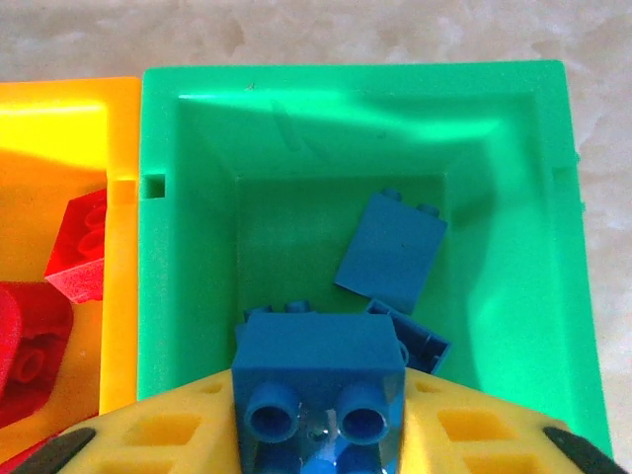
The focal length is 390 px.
Question: does moving the orange-yellow bin at (59, 128) to the small blue studded brick at (318, 360) mean bringing it closer to the camera or farther from the camera?
(A) closer (B) farther
Answer: A

Question: Judging by the photo, is the small blue studded brick at (318, 360) more to the left or more to the right than the orange-yellow bin at (59, 128)?
(A) right (B) left
Answer: A

Question: To put the orange-yellow bin at (59, 128) at the small blue studded brick at (318, 360), which way in the frame must it move? Select up or down.
(A) up (B) down
Answer: B

